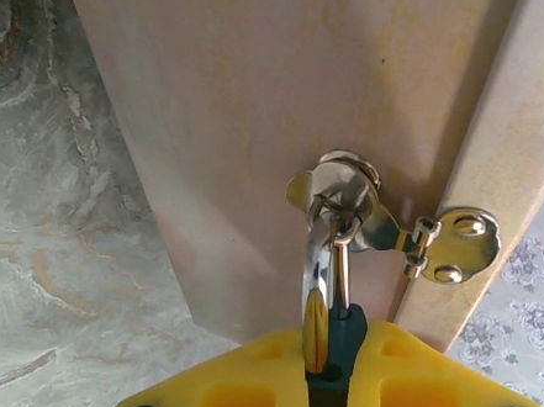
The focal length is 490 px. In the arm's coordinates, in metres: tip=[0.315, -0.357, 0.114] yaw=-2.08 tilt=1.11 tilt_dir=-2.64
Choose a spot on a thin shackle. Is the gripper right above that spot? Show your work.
Thin shackle: pixel (317, 260)
Going straight down, the gripper lands at: (3, 157)
Offset right in the image ≈ 0.007 m
Offset up in the image ≈ 0.022 m (measured parallel to the ground, though from here the point appears below the landing spot)
Image right, in the arm's axes = (cos(yaw), sin(yaw)) = (cos(-2.08), sin(-2.08)) = (-0.487, -0.873)
Image up, in the arm's axes = (-sin(yaw), cos(yaw)) = (0.873, -0.487)
Move = offset right × image right + offset up × image up = 0.007 × (-0.487, -0.873) + 0.022 × (0.873, -0.487) = (0.016, -0.017) m
New position = tip + move = (0.315, -0.357) + (0.016, -0.017) = (0.331, -0.374) m
Length of the move = √(0.016² + (-0.017)²) = 0.023 m
Lined up (within 0.02 m)? 0.023 ≥ 0.02, so no
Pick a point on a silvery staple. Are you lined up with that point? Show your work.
Silvery staple: pixel (338, 184)
Going straight down, the gripper lands at: (3, 157)
Offset right in the image ≈ 0.018 m
Offset up in the image ≈ 0.029 m (measured parallel to the ground, though from here the point appears below the landing spot)
Image right, in the arm's axes = (cos(yaw), sin(yaw)) = (cos(-2.08), sin(-2.08)) = (-0.487, -0.873)
Image up, in the arm's axes = (-sin(yaw), cos(yaw)) = (0.873, -0.487)
Move = offset right × image right + offset up × image up = 0.018 × (-0.487, -0.873) + 0.029 × (0.873, -0.487) = (0.017, -0.030) m
New position = tip + move = (0.315, -0.357) + (0.017, -0.030) = (0.332, -0.387) m
Length of the move = √(0.017² + (-0.030)²) = 0.034 m
Lined up (within 0.02 m)? 0.034 ≥ 0.02, so no
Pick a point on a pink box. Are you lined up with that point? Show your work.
Pink box: pixel (252, 38)
Going straight down, the gripper lands at: (3, 157)
Offset right in the image ≈ 0.023 m
Offset up in the image ≈ 0.049 m
Image right, in the arm's axes = (cos(yaw), sin(yaw)) = (cos(-2.08), sin(-2.08)) = (-0.487, -0.873)
Image up, in the arm's axes = (-sin(yaw), cos(yaw)) = (0.873, -0.487)
Move = offset right × image right + offset up × image up = 0.023 × (-0.487, -0.873) + 0.049 × (0.873, -0.487) = (0.032, -0.044) m
New position = tip + move = (0.315, -0.357) + (0.032, -0.044) = (0.347, -0.401) m
Length of the move = √(0.032² + (-0.044)²) = 0.054 m
Lined up (within 0.02 m)? 0.054 ≥ 0.02, so no
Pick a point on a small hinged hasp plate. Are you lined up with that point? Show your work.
Small hinged hasp plate: pixel (460, 242)
Going straight down, the gripper lands at: (3, 157)
Offset right in the image ≈ 0.021 m
Offset up in the image ≈ 0.026 m (measured parallel to the ground, though from here the point appears below the landing spot)
Image right, in the arm's axes = (cos(yaw), sin(yaw)) = (cos(-2.08), sin(-2.08)) = (-0.487, -0.873)
Image up, in the arm's axes = (-sin(yaw), cos(yaw)) = (0.873, -0.487)
Move = offset right × image right + offset up × image up = 0.021 × (-0.487, -0.873) + 0.026 × (0.873, -0.487) = (0.012, -0.031) m
New position = tip + move = (0.315, -0.357) + (0.012, -0.031) = (0.327, -0.388) m
Length of the move = √(0.012² + (-0.031)²) = 0.033 m
Lined up (within 0.02 m)? 0.033 ≥ 0.02, so no
